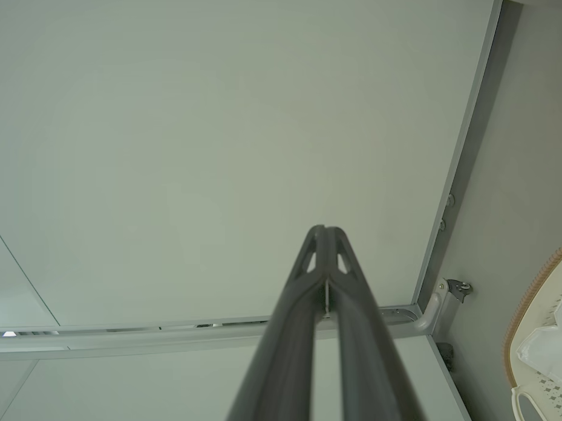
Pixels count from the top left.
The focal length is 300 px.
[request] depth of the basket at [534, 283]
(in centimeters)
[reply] 37.6
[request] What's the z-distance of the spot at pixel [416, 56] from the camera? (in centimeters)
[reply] 58.2
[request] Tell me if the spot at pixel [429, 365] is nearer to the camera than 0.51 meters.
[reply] no
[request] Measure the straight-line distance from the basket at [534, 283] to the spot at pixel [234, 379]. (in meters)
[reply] 0.725
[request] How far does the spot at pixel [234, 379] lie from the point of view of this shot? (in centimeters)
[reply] 80.0
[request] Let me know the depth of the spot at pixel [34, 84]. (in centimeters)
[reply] 64.8
